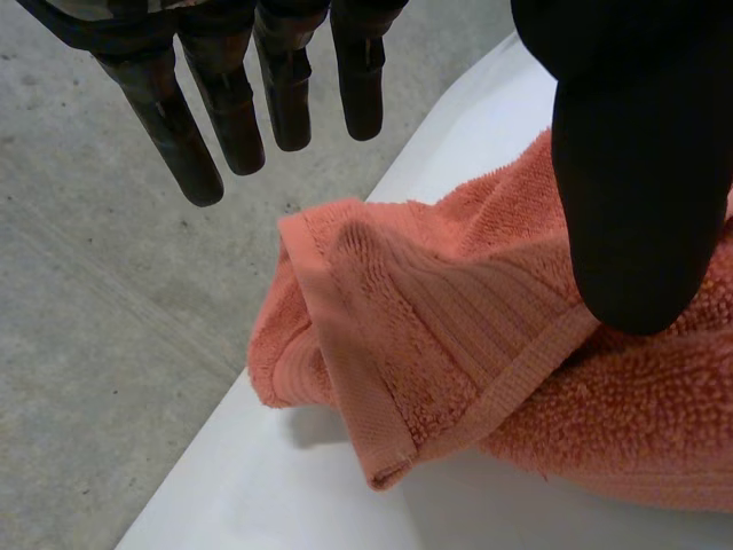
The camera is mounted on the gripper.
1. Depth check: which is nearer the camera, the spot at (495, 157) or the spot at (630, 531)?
The spot at (630, 531), I think.
